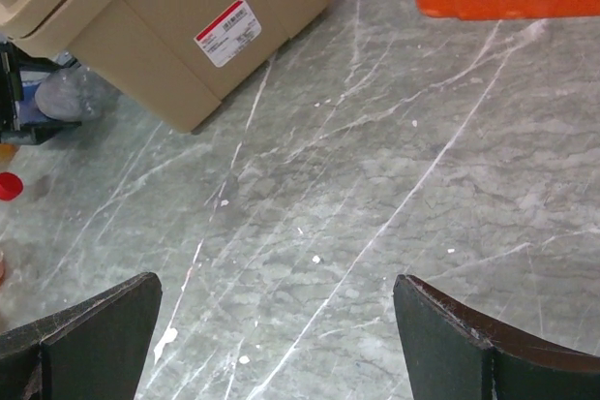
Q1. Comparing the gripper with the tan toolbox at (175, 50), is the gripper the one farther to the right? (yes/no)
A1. Yes

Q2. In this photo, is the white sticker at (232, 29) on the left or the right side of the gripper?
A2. left

